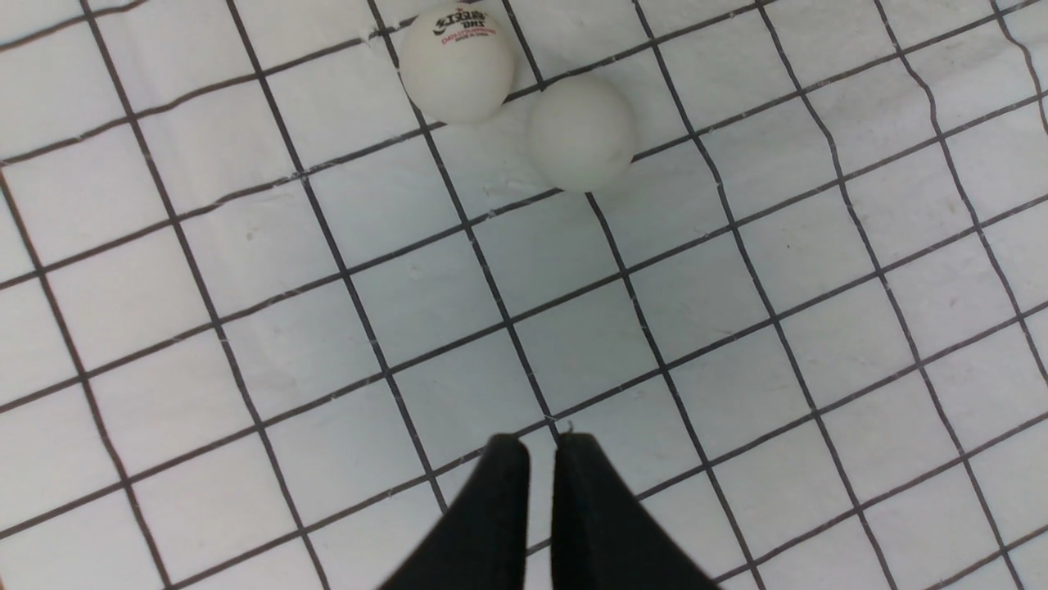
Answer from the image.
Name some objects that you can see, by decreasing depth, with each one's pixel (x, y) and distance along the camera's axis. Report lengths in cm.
1. white ping pong ball: [582, 134]; 24.9 cm
2. white ping pong ball: [458, 62]; 24.2 cm

